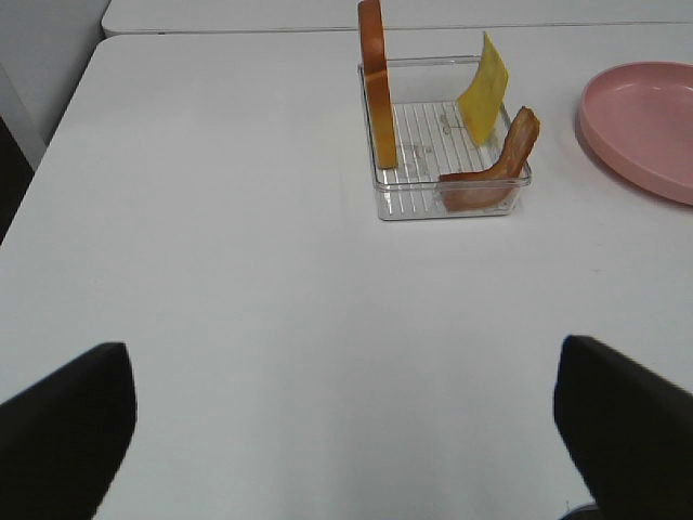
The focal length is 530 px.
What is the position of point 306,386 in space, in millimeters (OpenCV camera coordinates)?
(-27, 106, 380)

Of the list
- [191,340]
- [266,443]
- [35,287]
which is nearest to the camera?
[266,443]

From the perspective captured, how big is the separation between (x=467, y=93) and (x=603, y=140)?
144 millimetres

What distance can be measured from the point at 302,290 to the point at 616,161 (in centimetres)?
31.9

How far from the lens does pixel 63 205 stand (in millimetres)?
496

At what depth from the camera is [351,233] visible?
1.554ft

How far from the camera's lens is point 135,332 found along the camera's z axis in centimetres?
40.9

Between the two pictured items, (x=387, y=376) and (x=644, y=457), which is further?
(x=387, y=376)

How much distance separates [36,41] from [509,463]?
600 millimetres

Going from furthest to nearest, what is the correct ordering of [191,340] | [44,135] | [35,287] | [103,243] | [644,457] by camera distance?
[44,135] → [103,243] → [35,287] → [191,340] → [644,457]

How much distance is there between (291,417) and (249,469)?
0.042m

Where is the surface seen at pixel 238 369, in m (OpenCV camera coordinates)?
(-0.076, 0.097, 0.388)

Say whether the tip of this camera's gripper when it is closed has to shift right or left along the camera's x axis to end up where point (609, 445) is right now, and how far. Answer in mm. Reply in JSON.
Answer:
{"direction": "right", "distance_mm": 50}

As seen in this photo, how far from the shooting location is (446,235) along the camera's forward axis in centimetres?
47.2

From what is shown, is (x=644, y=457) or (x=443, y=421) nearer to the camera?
(x=644, y=457)

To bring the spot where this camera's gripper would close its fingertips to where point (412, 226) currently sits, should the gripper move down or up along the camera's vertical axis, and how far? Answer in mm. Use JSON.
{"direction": "up", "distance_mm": 40}

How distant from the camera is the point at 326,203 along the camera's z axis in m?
0.497

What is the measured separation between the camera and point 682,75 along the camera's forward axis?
0.588m

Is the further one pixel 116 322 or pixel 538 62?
pixel 538 62

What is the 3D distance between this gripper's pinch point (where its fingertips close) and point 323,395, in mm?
267

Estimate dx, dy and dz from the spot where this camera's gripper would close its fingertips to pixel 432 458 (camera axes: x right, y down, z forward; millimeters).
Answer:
(57, 112, 226)

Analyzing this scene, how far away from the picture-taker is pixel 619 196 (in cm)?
50.1

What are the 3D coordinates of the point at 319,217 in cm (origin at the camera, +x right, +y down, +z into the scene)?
(-2.2, -1.7, 48.6)

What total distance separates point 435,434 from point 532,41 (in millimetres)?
524

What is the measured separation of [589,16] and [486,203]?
405 mm

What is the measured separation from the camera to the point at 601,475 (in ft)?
0.342

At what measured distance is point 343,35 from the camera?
0.690 metres
